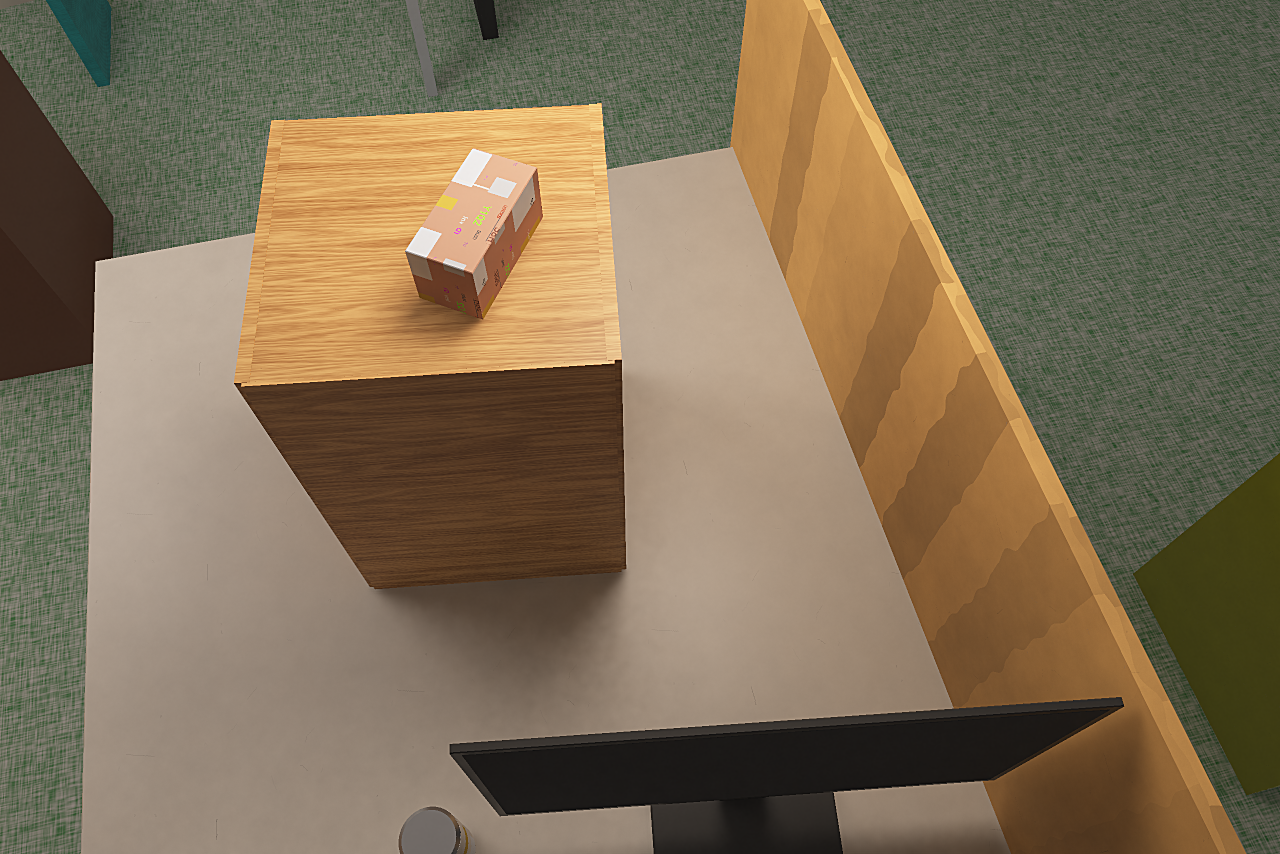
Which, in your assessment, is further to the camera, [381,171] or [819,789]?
[819,789]

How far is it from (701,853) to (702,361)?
0.686 metres

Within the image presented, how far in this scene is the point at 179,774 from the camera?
3.970 feet

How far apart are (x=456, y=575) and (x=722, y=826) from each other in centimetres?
45.4

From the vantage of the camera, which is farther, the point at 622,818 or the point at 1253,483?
the point at 1253,483

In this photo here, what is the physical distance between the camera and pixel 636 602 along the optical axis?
1318 millimetres

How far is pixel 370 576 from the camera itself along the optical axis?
128.5 centimetres

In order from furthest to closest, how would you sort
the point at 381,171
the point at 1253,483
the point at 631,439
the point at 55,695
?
the point at 55,695 > the point at 1253,483 > the point at 631,439 > the point at 381,171

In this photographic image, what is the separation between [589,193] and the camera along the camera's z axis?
3.235 feet

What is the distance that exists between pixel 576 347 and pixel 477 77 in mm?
2396

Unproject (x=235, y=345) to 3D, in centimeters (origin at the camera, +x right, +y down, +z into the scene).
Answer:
(-61.3, -12.4, 151.4)

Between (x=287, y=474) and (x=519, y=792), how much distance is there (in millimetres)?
638

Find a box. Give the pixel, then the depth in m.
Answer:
[476, 233], 0.873 m

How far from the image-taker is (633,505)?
1.387 m

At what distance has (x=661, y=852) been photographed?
1160 millimetres

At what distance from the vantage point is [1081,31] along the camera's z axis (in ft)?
10.322

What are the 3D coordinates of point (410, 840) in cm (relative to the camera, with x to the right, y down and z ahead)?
(-24.4, 44.0, 106.2)

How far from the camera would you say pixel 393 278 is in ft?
3.064
